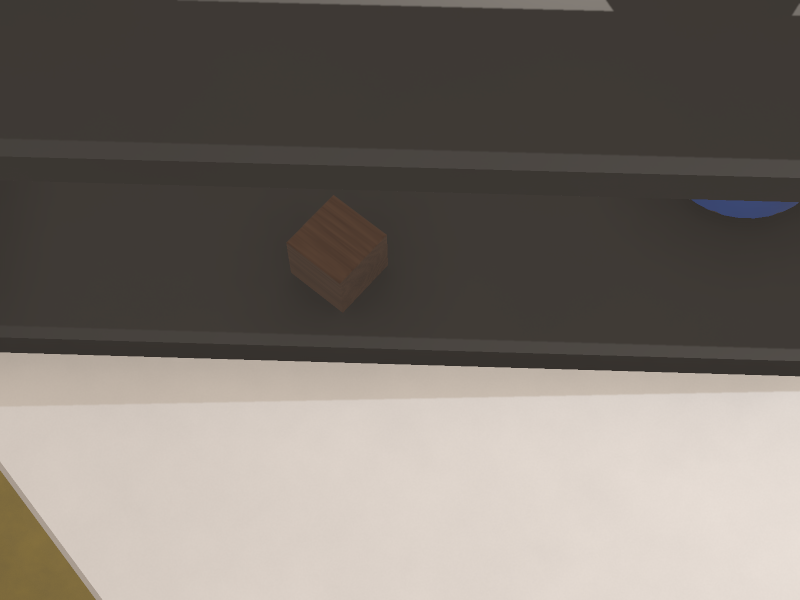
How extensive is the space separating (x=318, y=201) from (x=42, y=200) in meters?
0.12

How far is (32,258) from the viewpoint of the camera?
0.66 m

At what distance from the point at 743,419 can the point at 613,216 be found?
0.10 m

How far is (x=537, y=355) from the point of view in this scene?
63.8 centimetres

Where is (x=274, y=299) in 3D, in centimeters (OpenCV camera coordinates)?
(-5.2, 0.0, 64.8)

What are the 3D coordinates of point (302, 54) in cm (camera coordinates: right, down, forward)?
(-3.3, -8.2, 52.2)

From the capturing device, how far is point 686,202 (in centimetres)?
66.5

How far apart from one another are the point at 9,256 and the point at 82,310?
0.04m

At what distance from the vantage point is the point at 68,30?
52.7cm

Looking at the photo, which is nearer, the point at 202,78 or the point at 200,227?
the point at 202,78

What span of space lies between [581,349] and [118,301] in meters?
0.19

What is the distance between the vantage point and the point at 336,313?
64.5 centimetres

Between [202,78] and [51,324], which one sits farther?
[51,324]

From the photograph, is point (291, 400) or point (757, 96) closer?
point (757, 96)

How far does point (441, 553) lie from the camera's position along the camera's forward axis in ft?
2.03

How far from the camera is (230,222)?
0.66 metres

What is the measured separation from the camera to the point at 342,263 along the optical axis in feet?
2.04

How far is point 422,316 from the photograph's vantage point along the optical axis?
0.64 metres

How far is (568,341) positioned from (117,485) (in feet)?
0.63

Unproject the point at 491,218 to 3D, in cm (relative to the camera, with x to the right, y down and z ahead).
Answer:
(3.9, -3.5, 66.3)

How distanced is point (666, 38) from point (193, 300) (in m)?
0.23
